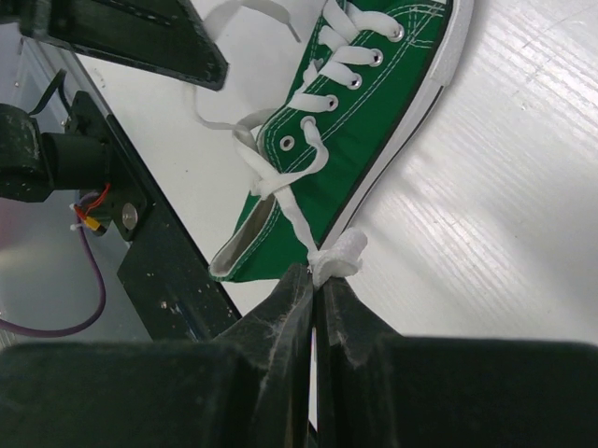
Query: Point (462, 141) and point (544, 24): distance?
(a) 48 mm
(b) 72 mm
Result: (b)
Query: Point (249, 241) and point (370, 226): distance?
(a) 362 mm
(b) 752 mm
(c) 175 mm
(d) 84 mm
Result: (d)
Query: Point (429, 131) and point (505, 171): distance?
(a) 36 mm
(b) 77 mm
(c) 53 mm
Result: (c)
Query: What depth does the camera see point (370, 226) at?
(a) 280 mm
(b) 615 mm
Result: (a)
